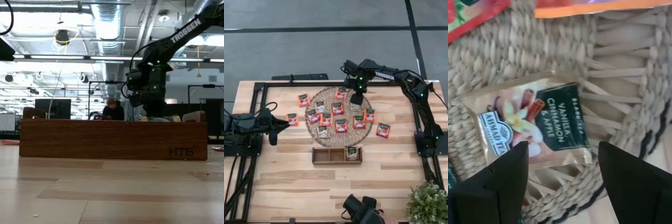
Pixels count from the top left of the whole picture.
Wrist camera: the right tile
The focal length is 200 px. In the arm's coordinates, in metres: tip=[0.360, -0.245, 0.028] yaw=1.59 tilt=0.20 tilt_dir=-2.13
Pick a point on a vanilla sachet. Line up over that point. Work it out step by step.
Vanilla sachet: at (531, 124)
Spot straight below the gripper: (566, 131)
Offset right in the picture ~ -0.023 m
Offset up in the picture ~ 0.004 m
Picture right, in the arm's axes = (cos(yaw), sin(yaw)) = (cos(1.59), sin(1.59)) = (-0.019, 1.000)
Picture up, in the arm's axes = (-sin(yaw), cos(yaw)) = (-1.000, -0.019)
Move = offset right * picture right + offset up * picture up = -0.023 * (-0.019, 1.000) + 0.004 * (-1.000, -0.019) = (-0.004, -0.023) m
Target = tip + move = (0.360, -0.245) + (-0.004, -0.023) = (0.356, -0.268) m
Length of the move = sqrt((-0.004)**2 + (-0.023)**2) = 0.023 m
Already lined up (within 0.02 m)? 0.023 >= 0.02, so no
